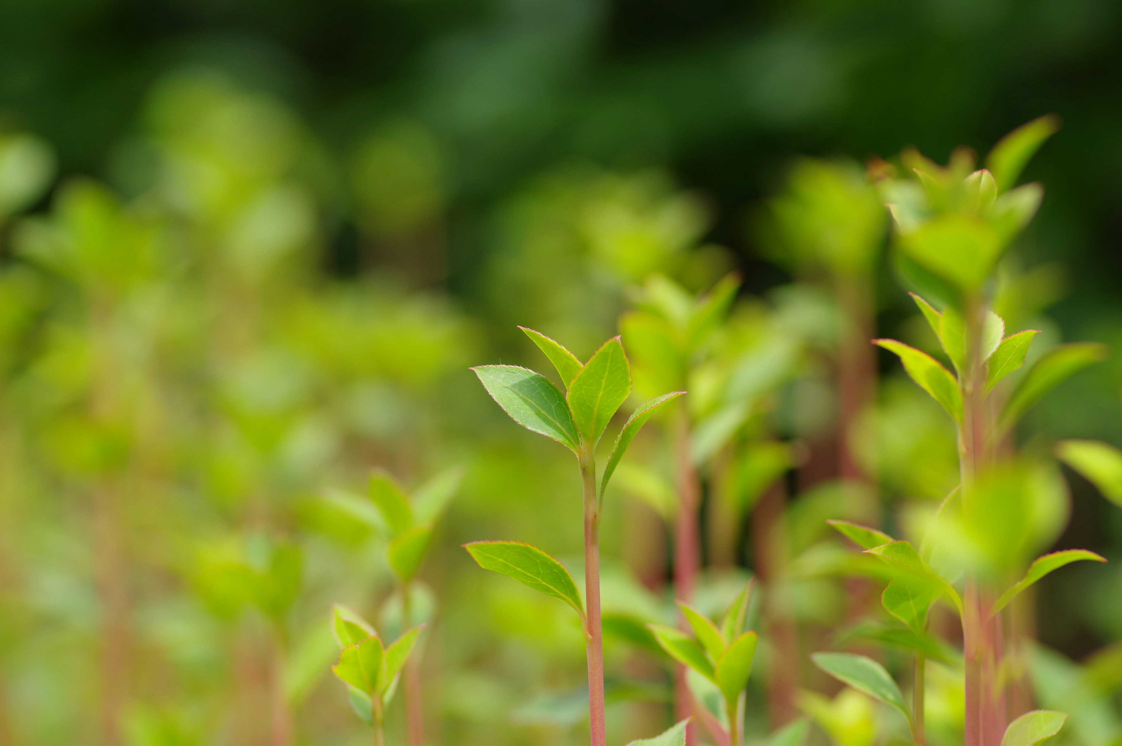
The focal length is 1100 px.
**Determine whether the leaf pair near (714, 646) is located at a distance greater than 0.1 m from the camera. Return JSON.**
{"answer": true}

**Determine whether the green leaf near (529, 569) is located at a distance greater than 0.1 m from the camera. Return JSON.**
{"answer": true}

**Determine whether the young sprout near (369, 666) is located at a distance greater than 0.2 m from the camera. Return JSON.**
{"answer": true}

**Determine whether pixel (725, 418) is located at a distance greater than 0.46 m from the camera. Return JSON.**
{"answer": false}

**Determine whether pixel (963, 236) is located at a distance greater than 0.4 m from the camera. Return JSON.**
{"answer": false}

